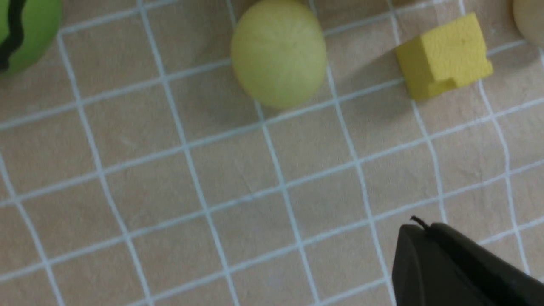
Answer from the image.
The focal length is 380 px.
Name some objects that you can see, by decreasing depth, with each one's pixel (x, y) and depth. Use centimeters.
1. yellow block: [451, 55], 21.3 cm
2. yellow-green round object: [279, 51], 20.2 cm
3. green round object: [28, 28], 16.8 cm

